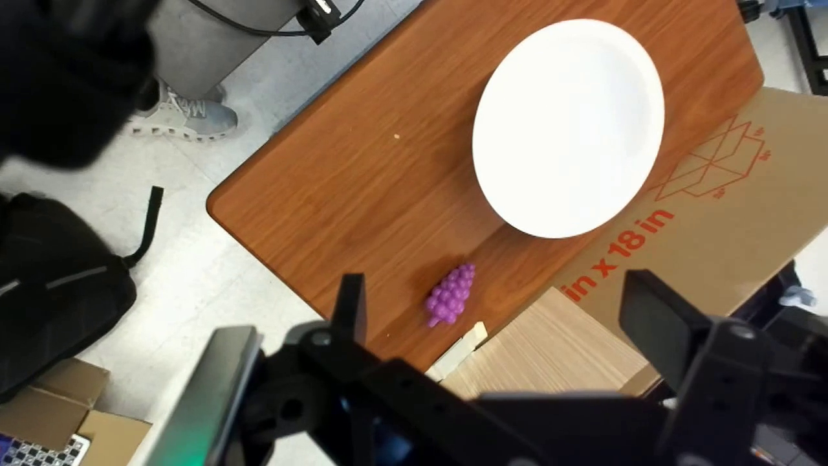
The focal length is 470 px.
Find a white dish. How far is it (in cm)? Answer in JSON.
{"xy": [570, 129], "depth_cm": 53.3}
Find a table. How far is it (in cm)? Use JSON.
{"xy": [363, 181], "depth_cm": 49.7}
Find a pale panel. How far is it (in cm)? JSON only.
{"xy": [550, 349], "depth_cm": 54.1}
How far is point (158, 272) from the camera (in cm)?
115.3
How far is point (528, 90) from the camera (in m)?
0.501
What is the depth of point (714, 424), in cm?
7.7
